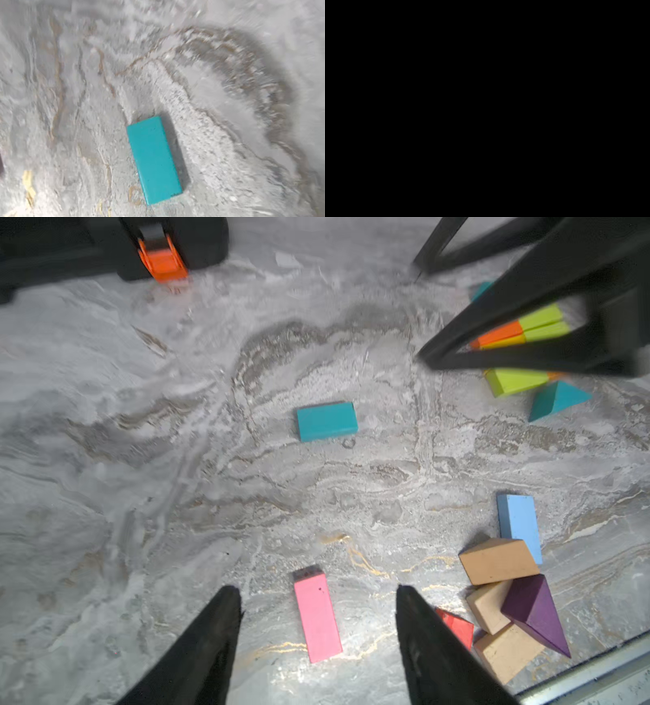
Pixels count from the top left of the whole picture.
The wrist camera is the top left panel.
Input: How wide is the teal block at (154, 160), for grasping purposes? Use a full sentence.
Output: Side to side, the width of the teal block at (154, 160) is about 1.2 inches.
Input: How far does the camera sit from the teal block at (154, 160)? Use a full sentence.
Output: Looking through the camera, the teal block at (154, 160) is about 9.3 inches away.
